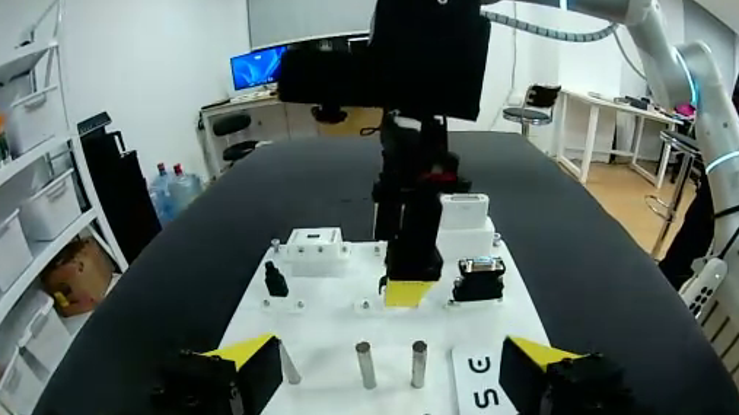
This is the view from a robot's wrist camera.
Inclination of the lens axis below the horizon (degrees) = 27
